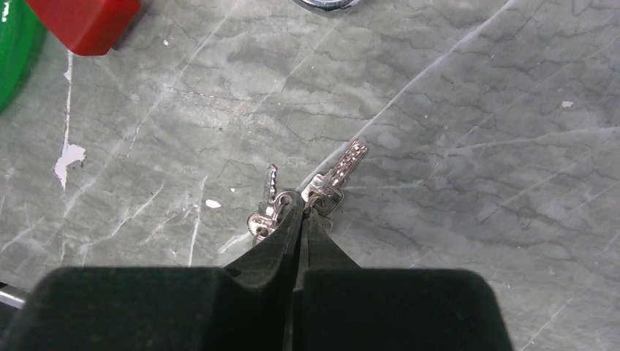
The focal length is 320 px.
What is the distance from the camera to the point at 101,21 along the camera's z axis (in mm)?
123

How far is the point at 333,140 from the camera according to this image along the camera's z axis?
0.150 m

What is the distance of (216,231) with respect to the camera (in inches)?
7.10

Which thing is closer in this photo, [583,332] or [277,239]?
[277,239]

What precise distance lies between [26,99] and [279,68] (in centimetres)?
13.4

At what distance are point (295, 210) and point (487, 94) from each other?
0.313 ft

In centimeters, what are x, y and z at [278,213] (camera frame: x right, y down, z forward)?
(-2.0, 2.1, 16.9)

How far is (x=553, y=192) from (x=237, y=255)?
0.167m

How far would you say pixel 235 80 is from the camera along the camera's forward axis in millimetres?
144

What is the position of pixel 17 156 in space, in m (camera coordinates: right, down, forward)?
(-0.167, -0.010, 0.176)

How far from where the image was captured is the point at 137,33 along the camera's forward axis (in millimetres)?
140

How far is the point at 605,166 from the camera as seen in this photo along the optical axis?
140 mm

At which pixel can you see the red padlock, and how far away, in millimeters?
(83, 22), 122 millimeters

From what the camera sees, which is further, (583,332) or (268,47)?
(583,332)

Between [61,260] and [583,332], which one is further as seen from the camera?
[61,260]

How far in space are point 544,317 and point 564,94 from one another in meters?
0.127

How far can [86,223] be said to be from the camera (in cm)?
19.0

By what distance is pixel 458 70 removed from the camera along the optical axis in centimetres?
13.1
